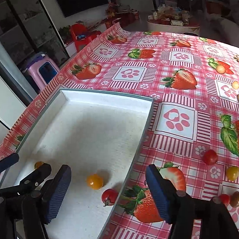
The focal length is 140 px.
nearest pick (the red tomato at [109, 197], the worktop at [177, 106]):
the red tomato
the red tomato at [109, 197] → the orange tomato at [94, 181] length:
29 mm
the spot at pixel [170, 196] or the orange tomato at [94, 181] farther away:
the orange tomato at [94, 181]
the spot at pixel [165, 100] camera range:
248 mm
